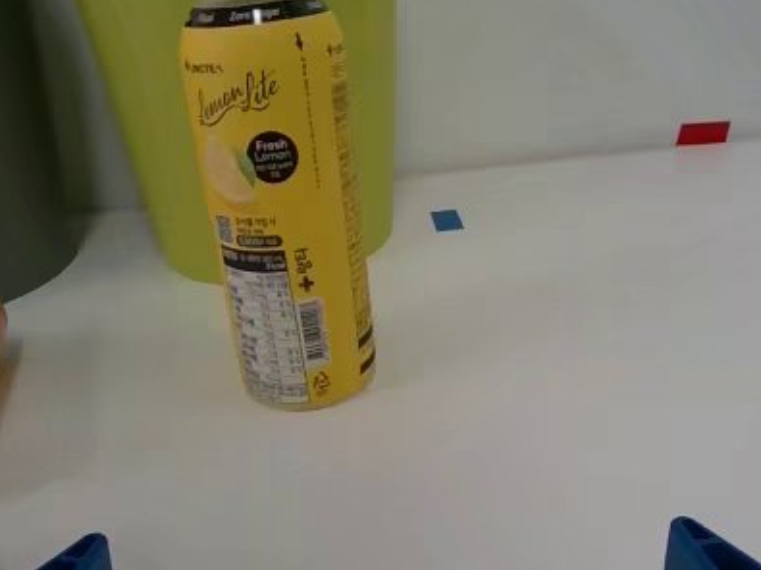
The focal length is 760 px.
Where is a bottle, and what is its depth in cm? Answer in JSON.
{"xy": [266, 81], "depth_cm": 26.6}
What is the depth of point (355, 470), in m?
0.302
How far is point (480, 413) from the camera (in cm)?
32.9
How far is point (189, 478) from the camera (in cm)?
30.4
